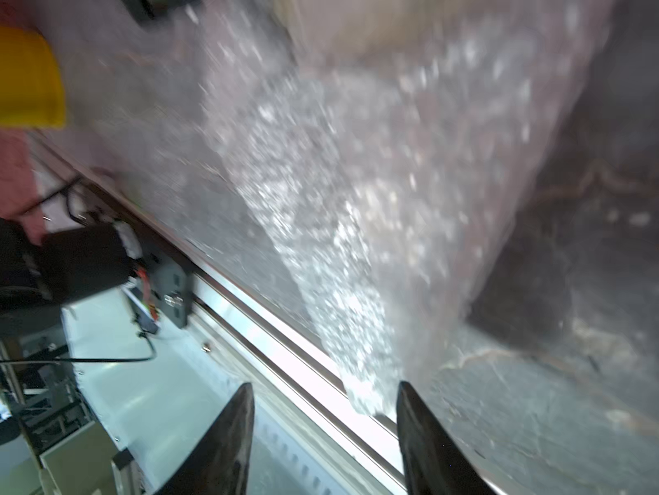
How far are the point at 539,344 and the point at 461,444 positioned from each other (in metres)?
0.07

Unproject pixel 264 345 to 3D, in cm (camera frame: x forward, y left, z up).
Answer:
(21.1, 5.0, -7.0)

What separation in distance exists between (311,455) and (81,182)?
0.37m

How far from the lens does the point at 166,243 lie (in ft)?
0.81

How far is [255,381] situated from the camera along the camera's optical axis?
0.745 feet

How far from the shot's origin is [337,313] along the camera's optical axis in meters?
0.16

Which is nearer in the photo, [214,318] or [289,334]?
[289,334]

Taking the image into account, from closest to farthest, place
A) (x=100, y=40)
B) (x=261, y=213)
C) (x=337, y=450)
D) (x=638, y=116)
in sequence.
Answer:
1. (x=638, y=116)
2. (x=261, y=213)
3. (x=337, y=450)
4. (x=100, y=40)

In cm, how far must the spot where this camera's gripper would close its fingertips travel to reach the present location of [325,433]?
12.4

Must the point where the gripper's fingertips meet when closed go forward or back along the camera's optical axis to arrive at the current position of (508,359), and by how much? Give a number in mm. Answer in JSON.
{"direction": "forward", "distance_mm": 24}

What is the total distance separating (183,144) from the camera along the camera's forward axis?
20.0 centimetres

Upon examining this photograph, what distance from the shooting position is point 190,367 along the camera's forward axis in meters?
0.28

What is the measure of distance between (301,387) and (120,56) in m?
0.28

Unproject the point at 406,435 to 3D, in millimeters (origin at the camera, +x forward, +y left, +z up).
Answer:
(86, -23, -53)

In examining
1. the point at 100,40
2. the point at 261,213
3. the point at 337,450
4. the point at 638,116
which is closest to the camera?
the point at 638,116

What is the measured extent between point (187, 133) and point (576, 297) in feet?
0.76

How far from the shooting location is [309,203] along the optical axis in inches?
5.68

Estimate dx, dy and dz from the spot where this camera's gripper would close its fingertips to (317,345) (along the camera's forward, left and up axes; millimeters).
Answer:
(83, 6, -9)

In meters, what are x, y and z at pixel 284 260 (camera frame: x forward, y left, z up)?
(0.174, 0.029, -0.008)

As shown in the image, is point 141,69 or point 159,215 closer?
point 141,69

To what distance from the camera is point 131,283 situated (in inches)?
10.77

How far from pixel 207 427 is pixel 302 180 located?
0.960 ft

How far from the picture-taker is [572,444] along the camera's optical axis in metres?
0.12

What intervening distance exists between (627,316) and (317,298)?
5.05 inches

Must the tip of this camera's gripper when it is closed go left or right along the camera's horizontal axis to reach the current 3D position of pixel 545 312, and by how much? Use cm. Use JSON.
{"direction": "right", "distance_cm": 8.4}

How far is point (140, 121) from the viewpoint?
0.739ft
